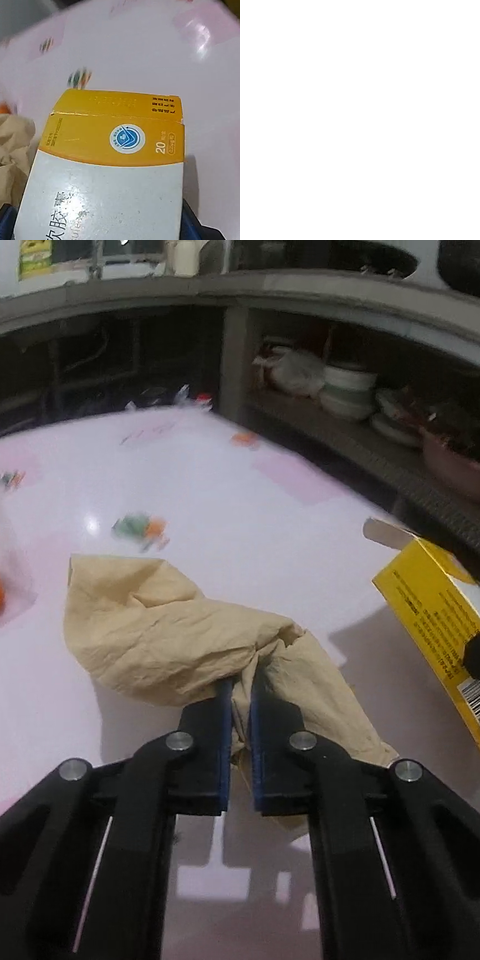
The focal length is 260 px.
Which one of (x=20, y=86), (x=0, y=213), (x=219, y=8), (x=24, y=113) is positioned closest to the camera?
(x=0, y=213)

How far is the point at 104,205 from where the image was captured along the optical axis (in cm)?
10.5

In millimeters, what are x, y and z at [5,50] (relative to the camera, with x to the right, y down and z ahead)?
(-323, -205, 663)

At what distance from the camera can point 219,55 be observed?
0.774ft

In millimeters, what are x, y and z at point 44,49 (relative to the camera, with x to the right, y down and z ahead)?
(-150, -145, 489)

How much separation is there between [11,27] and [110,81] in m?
0.799

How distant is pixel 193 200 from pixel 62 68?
0.299 m

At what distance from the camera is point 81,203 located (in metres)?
0.106

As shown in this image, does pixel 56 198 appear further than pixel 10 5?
No

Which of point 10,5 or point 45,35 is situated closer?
point 45,35

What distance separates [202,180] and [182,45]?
6.61 inches

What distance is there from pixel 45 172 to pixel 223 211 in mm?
109

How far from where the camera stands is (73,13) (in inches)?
22.32

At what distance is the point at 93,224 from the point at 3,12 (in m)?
1.009

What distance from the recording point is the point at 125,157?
0.120 m

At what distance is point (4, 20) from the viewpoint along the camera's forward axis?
864 millimetres

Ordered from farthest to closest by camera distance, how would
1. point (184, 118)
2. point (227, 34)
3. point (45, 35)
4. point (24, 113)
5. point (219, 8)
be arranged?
point (45, 35) > point (24, 113) > point (219, 8) > point (227, 34) > point (184, 118)

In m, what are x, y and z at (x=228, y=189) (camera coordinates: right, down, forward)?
(0.071, 0.043, 0.150)

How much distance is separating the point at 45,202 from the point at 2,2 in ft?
3.355

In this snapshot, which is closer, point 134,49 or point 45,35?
point 134,49

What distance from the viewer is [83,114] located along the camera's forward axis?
5.41 inches

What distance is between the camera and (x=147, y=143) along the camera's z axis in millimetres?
124

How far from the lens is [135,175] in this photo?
0.114m
